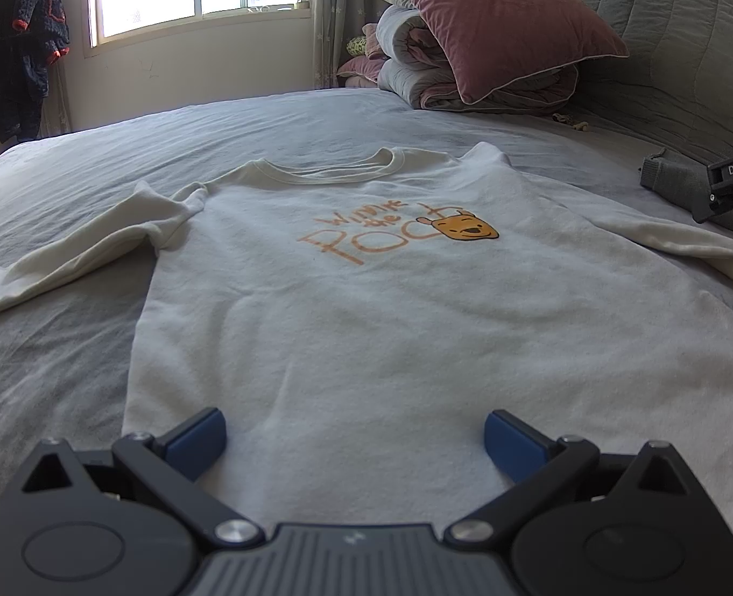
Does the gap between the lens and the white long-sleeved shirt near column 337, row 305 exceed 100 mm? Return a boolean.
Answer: True
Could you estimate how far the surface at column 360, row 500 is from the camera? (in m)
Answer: Its depth is about 0.116 m.
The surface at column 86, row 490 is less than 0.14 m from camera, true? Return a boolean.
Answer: True
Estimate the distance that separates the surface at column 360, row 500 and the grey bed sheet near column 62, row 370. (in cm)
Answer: 15.9 cm
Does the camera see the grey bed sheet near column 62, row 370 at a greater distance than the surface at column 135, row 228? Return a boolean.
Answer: False
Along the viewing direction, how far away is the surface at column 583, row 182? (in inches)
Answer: It's roughly 16.9 in from the lens.
